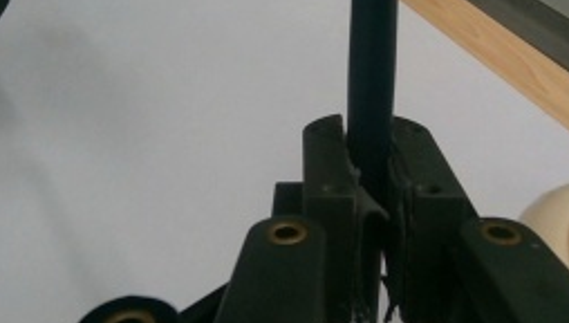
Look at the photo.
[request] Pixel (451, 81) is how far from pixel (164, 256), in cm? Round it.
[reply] That's roughly 25 cm.
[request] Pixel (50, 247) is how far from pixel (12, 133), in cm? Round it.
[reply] That's roughly 8 cm.
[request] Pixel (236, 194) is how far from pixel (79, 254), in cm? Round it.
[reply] That's roughly 9 cm.
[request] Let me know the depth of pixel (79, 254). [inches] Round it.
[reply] Approximately 10 in.
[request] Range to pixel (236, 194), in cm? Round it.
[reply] It's roughly 28 cm from the lens.
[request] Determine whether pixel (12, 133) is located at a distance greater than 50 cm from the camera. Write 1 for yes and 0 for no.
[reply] 0
